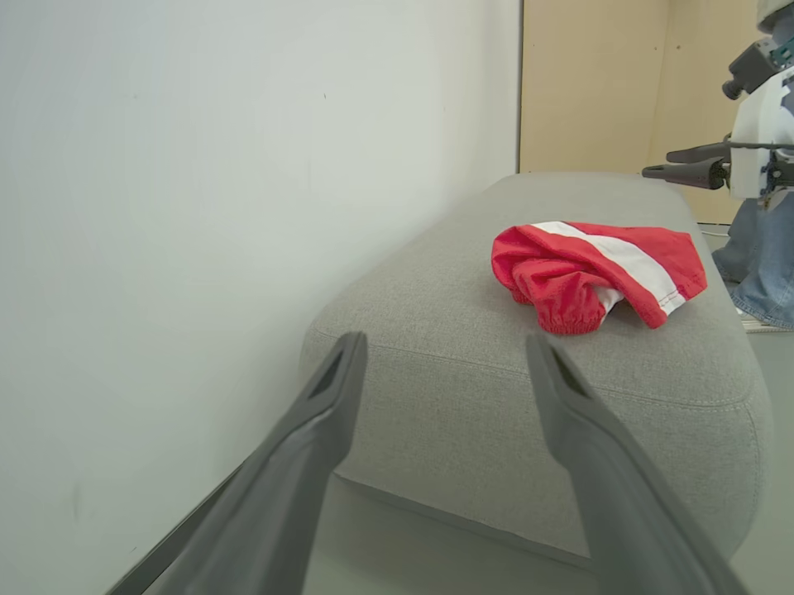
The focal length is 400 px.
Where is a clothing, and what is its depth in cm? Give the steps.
Location: (571, 267)
Endpoints: (496, 277), (705, 277)
Apparent size = 705 - 496 = 209 px
Real size: about 24.5 cm
Distance from the camera = focal length * real size / apparent size = 400 * 24.5 / 209 = 46.9 cm
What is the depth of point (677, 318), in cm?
46.6
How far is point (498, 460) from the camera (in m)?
0.46
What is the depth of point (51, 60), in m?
0.40
